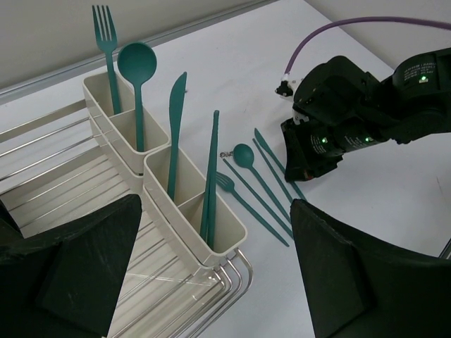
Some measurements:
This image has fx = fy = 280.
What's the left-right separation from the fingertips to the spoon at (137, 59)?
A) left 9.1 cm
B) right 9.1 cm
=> A
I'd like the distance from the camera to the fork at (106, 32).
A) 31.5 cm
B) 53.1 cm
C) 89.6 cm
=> A
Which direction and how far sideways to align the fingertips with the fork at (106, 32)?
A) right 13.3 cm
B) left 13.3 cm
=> B
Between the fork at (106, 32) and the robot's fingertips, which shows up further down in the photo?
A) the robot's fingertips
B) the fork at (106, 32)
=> A
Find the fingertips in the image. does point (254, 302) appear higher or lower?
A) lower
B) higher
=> A
